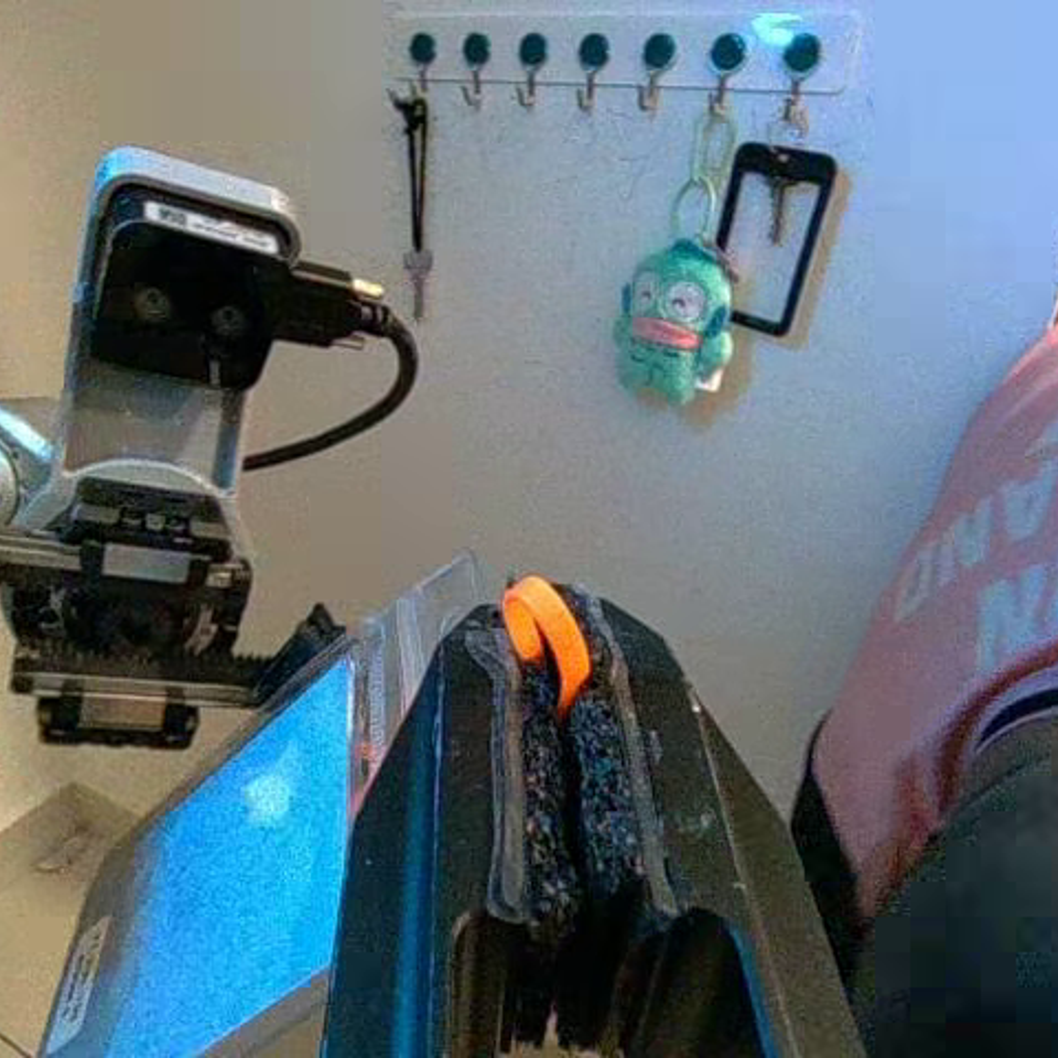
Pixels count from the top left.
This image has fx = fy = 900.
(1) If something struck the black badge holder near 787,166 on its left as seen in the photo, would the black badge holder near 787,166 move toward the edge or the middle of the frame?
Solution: the edge
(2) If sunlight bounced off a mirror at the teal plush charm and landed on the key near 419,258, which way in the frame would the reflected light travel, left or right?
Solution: left
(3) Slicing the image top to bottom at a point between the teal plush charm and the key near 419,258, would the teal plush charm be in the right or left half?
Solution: right
